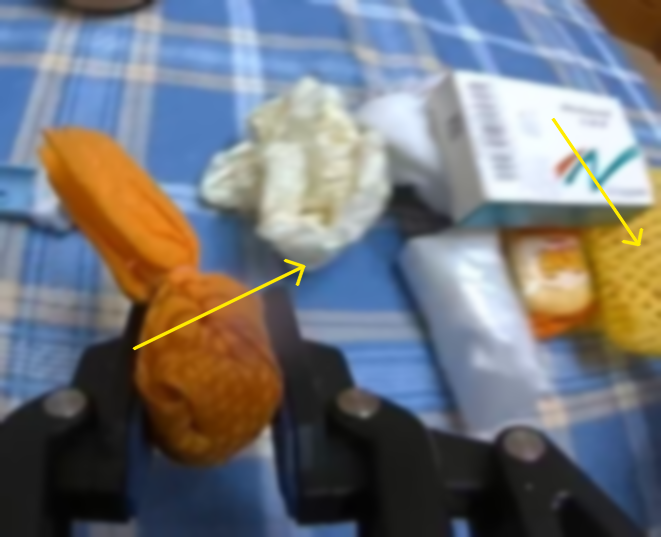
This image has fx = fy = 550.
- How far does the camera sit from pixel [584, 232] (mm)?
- 203 millimeters.
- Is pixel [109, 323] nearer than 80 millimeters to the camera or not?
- No.
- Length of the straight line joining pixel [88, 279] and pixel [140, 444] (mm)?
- 93 millimeters.
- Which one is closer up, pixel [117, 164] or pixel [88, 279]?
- Pixel [117, 164].
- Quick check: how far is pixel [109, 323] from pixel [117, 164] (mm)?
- 70 millimeters.
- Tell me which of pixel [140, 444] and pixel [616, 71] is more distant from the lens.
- Pixel [616, 71].
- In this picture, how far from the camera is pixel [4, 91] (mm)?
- 182 millimeters.
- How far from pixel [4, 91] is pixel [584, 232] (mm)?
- 241 millimeters.
